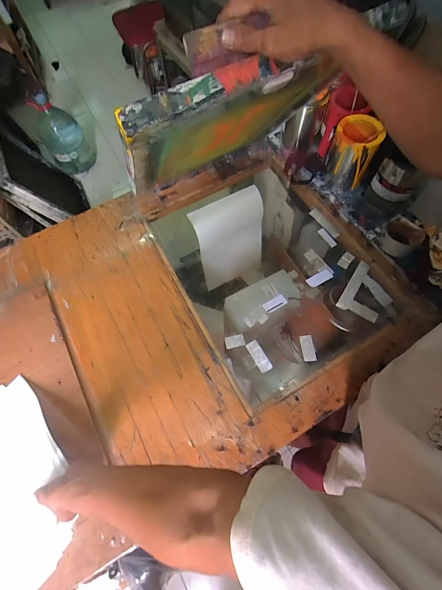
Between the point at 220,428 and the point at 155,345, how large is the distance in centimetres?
21.8

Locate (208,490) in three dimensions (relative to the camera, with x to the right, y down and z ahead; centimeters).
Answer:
(-1.3, 20.1, 29.6)

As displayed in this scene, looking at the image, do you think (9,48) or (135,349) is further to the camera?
(9,48)

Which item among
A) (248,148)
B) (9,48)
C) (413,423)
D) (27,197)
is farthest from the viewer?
(9,48)

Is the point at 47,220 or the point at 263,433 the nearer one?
the point at 263,433

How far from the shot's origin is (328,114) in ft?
2.522

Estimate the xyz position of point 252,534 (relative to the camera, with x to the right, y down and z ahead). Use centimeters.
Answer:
(2.3, 17.9, 21.4)

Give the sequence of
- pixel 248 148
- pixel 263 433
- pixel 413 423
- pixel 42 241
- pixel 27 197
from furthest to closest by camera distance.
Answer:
pixel 27 197
pixel 248 148
pixel 42 241
pixel 263 433
pixel 413 423

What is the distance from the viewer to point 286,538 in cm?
19.4

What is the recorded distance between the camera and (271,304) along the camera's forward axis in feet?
2.161

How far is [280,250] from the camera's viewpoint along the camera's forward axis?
3.594 ft

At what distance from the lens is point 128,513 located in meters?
0.333

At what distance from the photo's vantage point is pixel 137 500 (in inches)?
13.34

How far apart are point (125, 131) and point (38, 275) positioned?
0.534 metres

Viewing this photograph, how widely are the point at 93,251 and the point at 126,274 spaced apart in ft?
0.365

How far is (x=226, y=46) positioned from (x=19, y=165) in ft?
5.373

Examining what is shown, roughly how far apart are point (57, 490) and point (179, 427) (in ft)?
0.712

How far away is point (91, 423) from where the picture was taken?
569 millimetres

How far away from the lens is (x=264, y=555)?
0.197 m

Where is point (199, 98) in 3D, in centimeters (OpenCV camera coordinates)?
(-2.4, -22.4, 32.8)

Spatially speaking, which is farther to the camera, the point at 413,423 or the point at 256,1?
the point at 256,1

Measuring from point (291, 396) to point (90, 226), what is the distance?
654 millimetres

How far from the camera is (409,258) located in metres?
0.700
